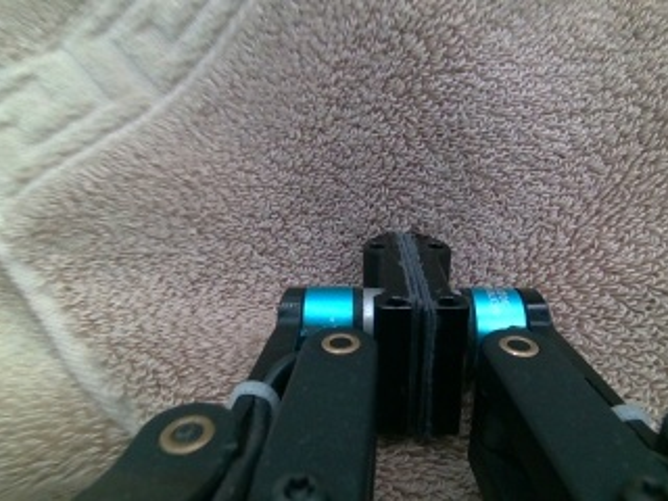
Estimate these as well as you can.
How far does point (230,44) lie from the point of view of this shot? (Unit: cm) Digits only. 16.7
Depth of point (94,216) from the viewer? (Unit: cm) Digits only. 13.8
From this vantage point, how far off is point (491,180)? (Unit: cm) Digits only. 14.4
Is point (345,38) farther from the camera than point (209,247), or is it the other way around? point (345,38)
Kindly provide the distance between point (230,44) and point (94,216). (Unit: cm) Digits only. 7.8
